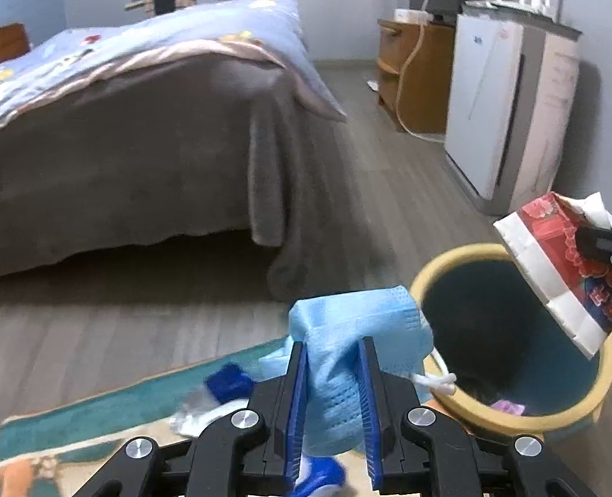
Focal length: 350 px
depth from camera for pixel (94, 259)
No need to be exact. 0.87 meters
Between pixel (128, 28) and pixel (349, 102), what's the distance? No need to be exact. 1.34 meters
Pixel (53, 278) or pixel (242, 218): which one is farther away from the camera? Pixel (53, 278)
